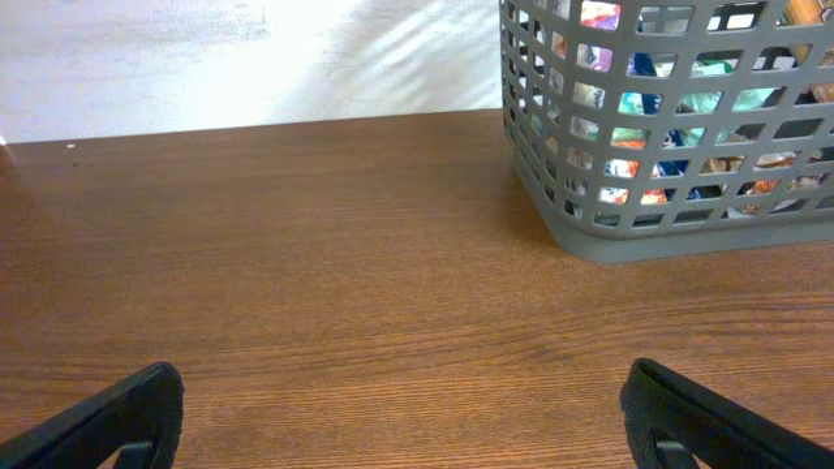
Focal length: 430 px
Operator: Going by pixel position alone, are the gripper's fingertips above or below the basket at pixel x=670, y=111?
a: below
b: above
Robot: a
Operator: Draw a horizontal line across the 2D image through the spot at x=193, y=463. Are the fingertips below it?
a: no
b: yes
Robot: a
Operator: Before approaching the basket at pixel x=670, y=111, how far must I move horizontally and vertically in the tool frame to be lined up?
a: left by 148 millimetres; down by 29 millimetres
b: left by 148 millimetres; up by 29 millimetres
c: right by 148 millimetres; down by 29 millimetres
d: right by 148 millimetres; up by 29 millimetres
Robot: d
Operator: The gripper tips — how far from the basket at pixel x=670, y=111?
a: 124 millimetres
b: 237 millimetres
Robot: b
